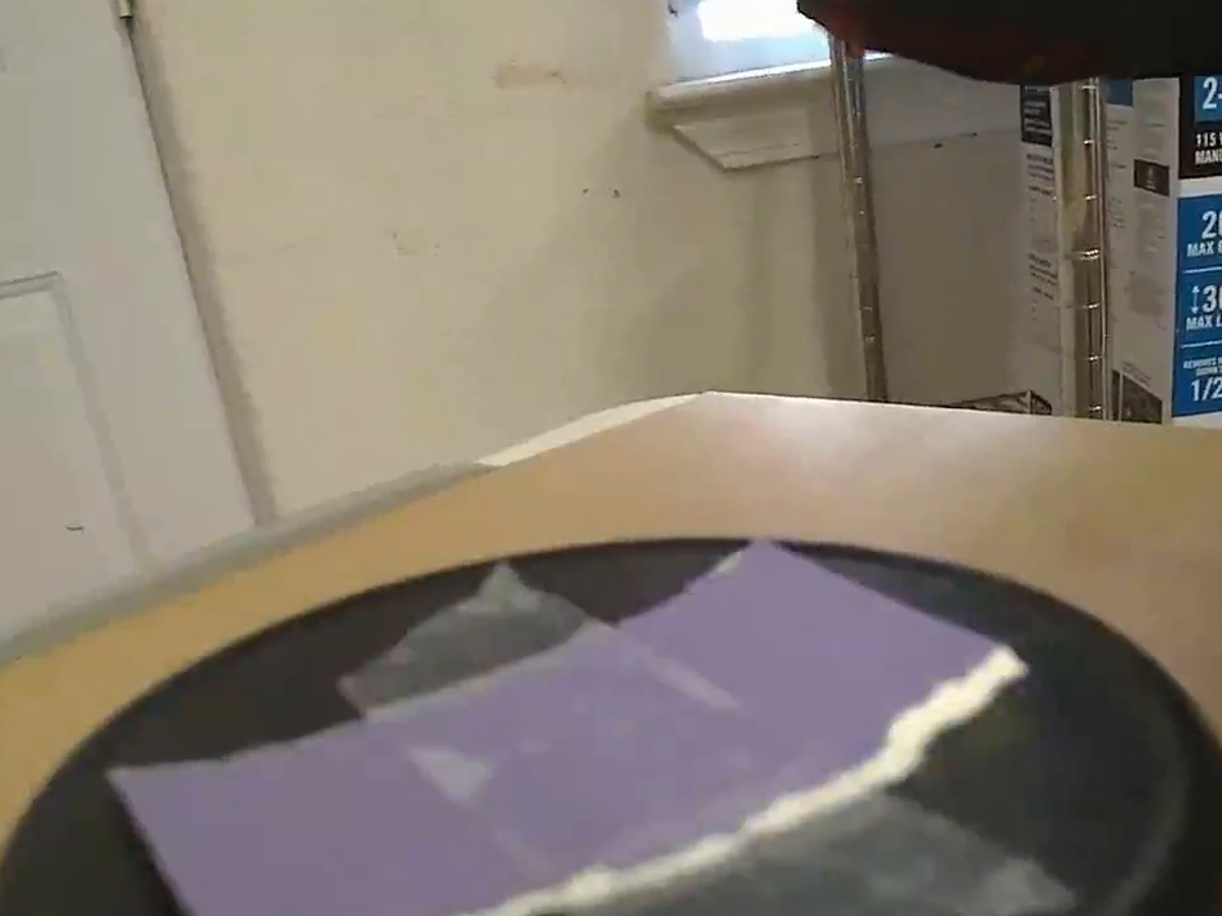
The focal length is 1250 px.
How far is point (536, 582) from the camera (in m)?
0.093
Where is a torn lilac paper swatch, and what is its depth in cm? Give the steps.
Pixel: (634, 751)
Opposite edges: (179, 900), (960, 626)
Span in the image = √((960 − 179)² + (900 − 626)²) = 828 px
Real span ≈ 5.0 cm
Distance = focal length × real span / span in the image = 1250 × 5.0 / 828 = 7.5 cm
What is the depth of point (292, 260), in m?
1.026
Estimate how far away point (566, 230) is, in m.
1.032
